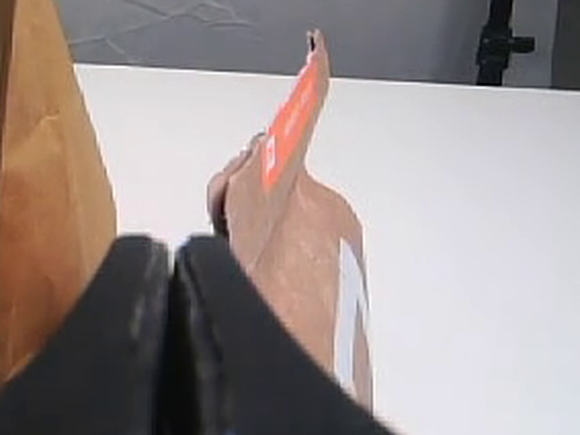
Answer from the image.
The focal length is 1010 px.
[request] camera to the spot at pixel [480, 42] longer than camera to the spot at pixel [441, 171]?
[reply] yes
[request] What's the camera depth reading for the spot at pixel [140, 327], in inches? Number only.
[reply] 3.7
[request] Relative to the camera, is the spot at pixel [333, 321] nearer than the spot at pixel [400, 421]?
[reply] yes
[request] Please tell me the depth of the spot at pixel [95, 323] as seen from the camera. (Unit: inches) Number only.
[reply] 3.7
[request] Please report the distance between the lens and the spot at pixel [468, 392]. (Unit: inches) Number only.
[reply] 17.5
